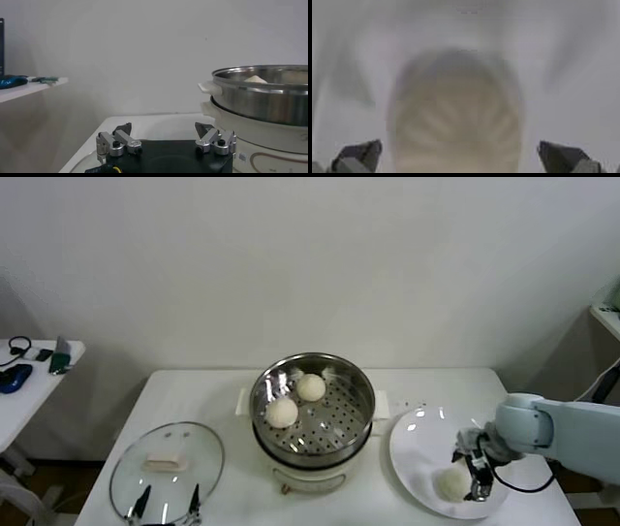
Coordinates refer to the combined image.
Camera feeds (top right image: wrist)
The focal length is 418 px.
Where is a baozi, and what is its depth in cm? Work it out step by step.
Position in the image: (456, 113)
Edge pixels: (388, 127), (521, 127)
Apparent size = 521 − 388 = 133 px
Physical size ≈ 8.6 cm
Distance from the camera = focal length × physical size ÷ apparent size = 418 × 8.6 ÷ 133 = 27.0 cm
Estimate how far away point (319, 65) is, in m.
0.264
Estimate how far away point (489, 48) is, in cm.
26.9
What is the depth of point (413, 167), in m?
0.274
